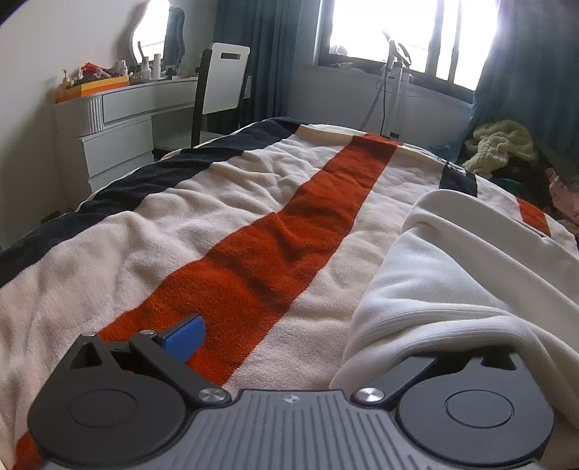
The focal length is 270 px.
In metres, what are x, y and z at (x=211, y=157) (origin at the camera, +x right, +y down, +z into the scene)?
(-0.119, -0.137, 0.367)

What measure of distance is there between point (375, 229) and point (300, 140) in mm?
297

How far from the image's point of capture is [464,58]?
3.578 ft

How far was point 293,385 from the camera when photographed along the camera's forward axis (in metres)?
0.152

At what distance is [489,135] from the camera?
3.389 ft

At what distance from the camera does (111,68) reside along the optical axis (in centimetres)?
81.5

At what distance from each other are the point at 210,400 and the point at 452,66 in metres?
1.922

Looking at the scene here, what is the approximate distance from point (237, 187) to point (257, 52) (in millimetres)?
1669

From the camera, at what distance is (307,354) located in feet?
0.557

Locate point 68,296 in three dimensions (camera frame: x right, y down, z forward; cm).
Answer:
(-17.7, 3.6, 15.6)

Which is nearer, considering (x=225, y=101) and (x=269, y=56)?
(x=225, y=101)

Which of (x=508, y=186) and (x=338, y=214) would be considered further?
(x=508, y=186)

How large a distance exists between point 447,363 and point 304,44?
1.925 m

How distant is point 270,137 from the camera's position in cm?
48.7

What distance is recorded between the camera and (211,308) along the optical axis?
0.186m

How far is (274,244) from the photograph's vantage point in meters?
0.255

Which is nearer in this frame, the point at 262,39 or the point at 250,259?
the point at 250,259

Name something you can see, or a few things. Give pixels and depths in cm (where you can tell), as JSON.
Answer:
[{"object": "dressing table", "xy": [123, 105], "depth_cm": 80.0}, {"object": "cream garment", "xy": [452, 275]}]
